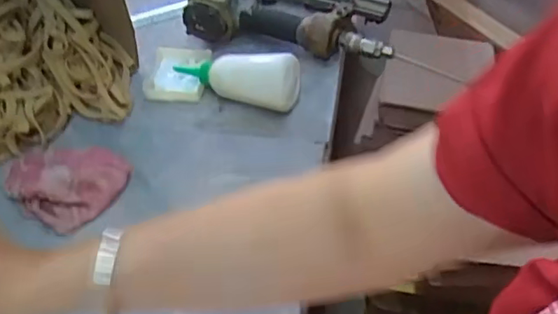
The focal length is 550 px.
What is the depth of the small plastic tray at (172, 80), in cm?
67.8
